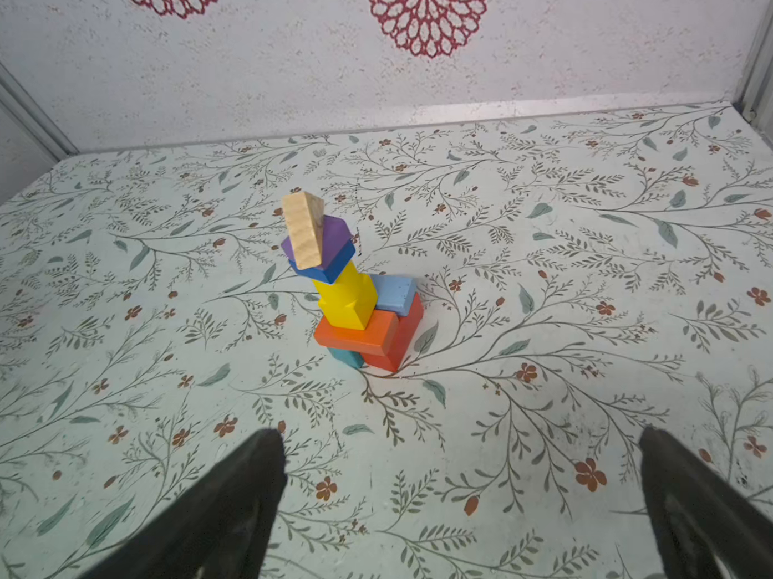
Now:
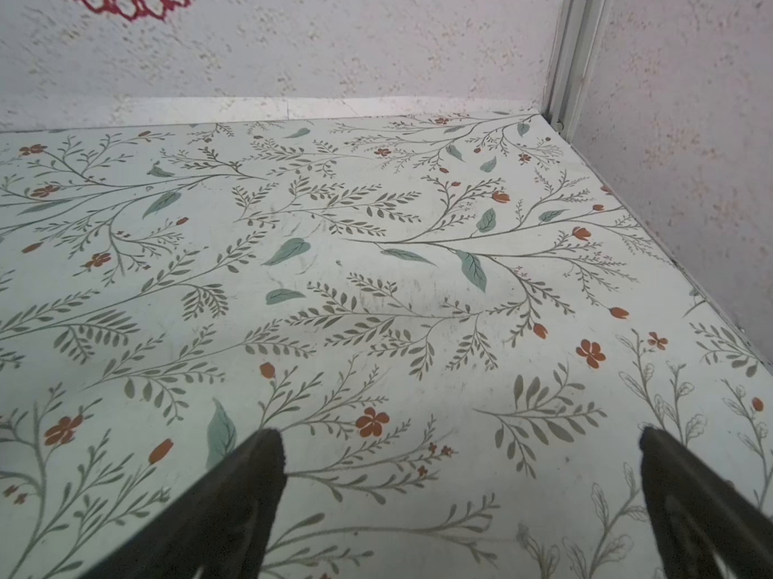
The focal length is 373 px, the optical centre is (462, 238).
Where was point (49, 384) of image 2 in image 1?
[442, 264]
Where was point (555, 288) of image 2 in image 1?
[734, 252]
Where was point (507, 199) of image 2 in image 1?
[696, 183]
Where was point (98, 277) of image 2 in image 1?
[444, 217]
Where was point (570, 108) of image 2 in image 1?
[766, 98]
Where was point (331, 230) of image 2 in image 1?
[563, 199]
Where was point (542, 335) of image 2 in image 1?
[720, 280]
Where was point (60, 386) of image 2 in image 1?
[447, 266]
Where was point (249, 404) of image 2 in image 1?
[536, 288]
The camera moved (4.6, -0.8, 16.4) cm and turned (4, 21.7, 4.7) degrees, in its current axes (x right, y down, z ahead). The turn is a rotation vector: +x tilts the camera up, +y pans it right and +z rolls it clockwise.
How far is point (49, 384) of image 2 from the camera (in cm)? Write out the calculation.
Match in image 1: (442, 264)
Lens distortion: small, but non-square pixels can throw off triangulation
Estimated depth ~ 18.4 cm
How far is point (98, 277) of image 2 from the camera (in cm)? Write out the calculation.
Match in image 1: (444, 217)
Lens distortion: small
With the camera's turn undone = (444, 217) rotated by (-4, -21.7, -4.7) degrees = (292, 251)
Disparity in x = 292 - 98 = 194 px
Pixels from centre = 292 - 462 = -170 px
Depth = (focal length * move right - pixels from centre * move ahead) / disparity = (373 * 4.6 - (-170) * 16.4) / 194 = (1715.8 - (-2788)) / 194 = 4503.8 / 194 = 23.2 cm
